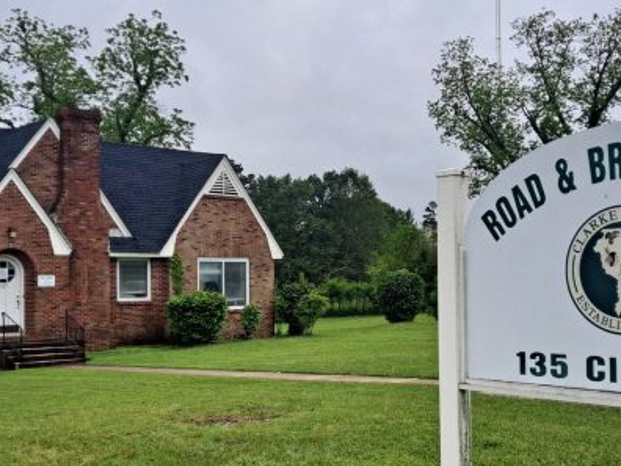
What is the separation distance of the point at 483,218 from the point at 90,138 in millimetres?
19582

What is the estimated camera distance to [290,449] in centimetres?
696

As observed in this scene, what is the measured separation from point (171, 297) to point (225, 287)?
2271 millimetres

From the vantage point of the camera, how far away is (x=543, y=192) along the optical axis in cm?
408

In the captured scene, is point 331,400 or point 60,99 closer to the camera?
point 331,400

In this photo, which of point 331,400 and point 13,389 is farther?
point 13,389

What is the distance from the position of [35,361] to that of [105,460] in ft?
41.4

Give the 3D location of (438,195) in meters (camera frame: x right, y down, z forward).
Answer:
(0.83, -0.24, 4.44)

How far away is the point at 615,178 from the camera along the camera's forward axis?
3.76m

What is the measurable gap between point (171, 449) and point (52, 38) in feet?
119

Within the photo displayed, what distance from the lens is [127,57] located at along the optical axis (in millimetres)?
38703

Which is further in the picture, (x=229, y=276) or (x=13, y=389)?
(x=229, y=276)

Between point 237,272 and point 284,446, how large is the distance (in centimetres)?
1811

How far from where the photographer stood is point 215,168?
2539 centimetres

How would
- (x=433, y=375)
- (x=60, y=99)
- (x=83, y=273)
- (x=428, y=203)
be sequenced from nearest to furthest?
(x=433, y=375) → (x=83, y=273) → (x=60, y=99) → (x=428, y=203)

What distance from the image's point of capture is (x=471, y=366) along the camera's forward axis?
4.35 metres

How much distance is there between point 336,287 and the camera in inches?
1581

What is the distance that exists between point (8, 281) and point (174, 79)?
70.5ft

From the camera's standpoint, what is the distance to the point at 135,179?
25224mm

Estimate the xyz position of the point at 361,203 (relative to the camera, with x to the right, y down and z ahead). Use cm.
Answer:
(506, -286, 6752)

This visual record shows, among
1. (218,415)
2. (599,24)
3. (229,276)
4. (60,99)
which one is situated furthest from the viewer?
(60,99)

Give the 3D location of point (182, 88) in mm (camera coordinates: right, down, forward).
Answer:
(-7148, -8074, 39821)

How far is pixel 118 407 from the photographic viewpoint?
10.0 metres
